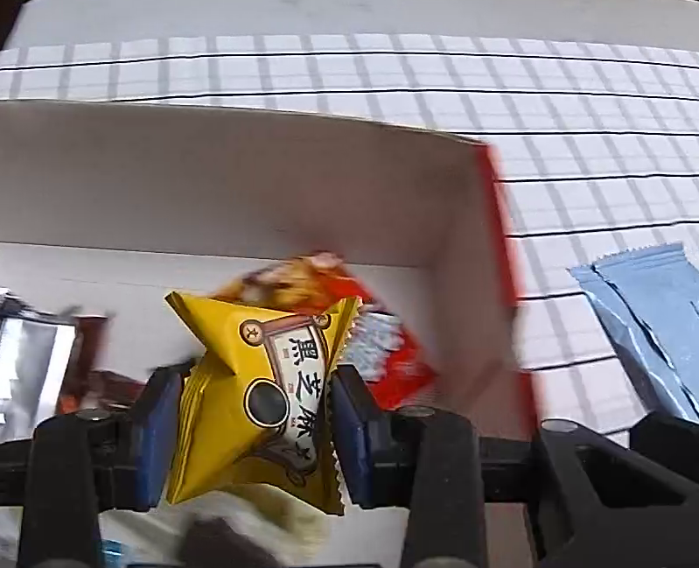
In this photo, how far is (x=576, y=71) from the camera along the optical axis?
53.8 cm

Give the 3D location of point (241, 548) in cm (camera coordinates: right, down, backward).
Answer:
(-4.3, 11.4, -26.4)

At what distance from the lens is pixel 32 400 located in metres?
0.24

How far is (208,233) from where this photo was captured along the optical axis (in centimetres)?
35.5

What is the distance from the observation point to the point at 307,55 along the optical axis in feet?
1.61

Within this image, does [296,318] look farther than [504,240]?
No

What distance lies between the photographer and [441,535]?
0.07 m

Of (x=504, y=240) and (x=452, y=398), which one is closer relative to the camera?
(x=504, y=240)

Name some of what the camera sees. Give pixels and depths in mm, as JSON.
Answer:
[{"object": "silver wrapper", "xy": [17, 362], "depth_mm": 241}, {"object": "checked cloth", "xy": [611, 135], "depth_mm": 497}, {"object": "yellow snack packet", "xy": [262, 389], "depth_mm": 143}, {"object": "red packet", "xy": [384, 362], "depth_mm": 311}]

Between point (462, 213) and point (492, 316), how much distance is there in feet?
0.24

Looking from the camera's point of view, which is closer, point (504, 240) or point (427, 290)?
point (504, 240)

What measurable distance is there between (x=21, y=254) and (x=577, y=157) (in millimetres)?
395

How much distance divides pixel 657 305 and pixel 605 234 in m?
0.27

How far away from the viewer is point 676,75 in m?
0.57

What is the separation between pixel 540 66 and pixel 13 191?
43.1 cm

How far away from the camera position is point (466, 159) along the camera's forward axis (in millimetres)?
311

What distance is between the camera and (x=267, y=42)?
49.1 cm

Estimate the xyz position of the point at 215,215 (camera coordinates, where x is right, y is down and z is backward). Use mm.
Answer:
(-71, -36, -343)
